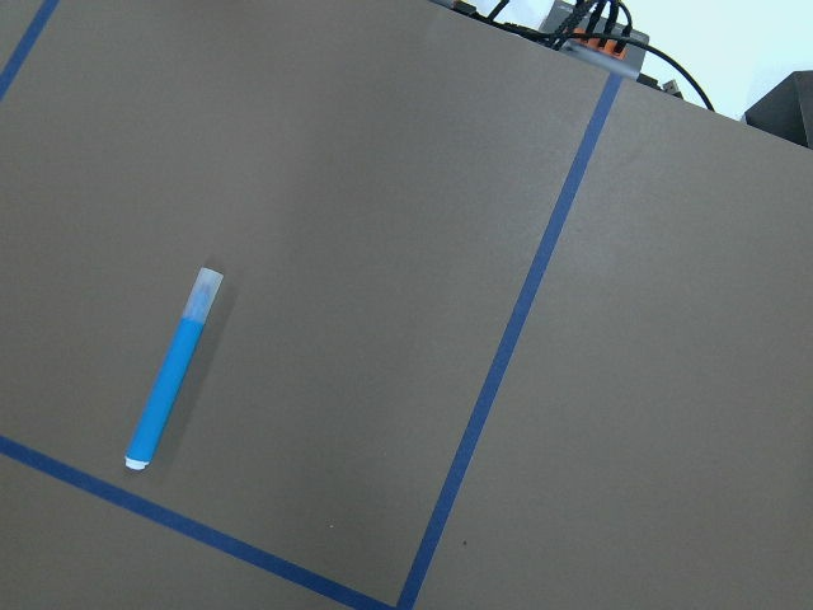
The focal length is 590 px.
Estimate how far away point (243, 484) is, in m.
0.373
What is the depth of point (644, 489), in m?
0.381
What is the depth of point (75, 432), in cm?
37.5
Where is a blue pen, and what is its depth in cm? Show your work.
Position in the image: (142, 447)
Edge pixels: (133, 469), (213, 271)
Span in the image = √((213 - 133)² + (469 - 271)²) = 214 px
Physical span ≈ 13.3 cm
Distance from the camera = focal length × physical span / span in the image = 590 × 13.3 / 214 = 36.7 cm
